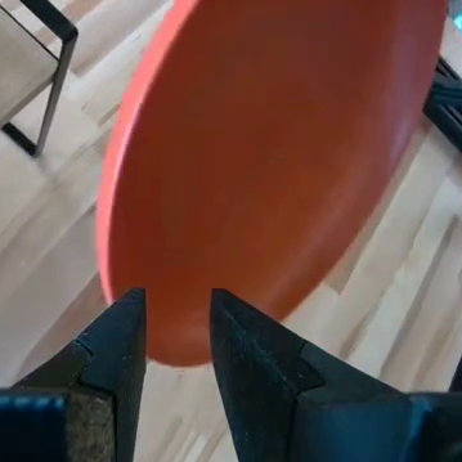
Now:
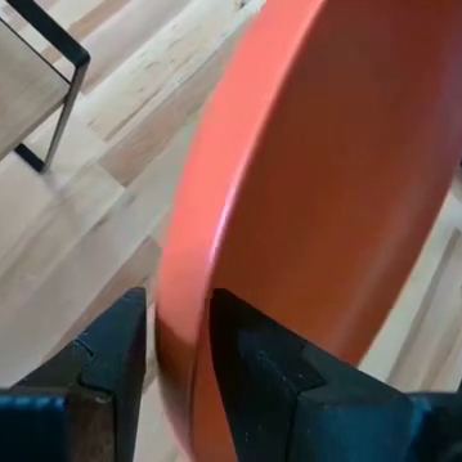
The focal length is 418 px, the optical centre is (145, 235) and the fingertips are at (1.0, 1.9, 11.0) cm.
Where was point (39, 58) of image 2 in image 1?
[31, 39]
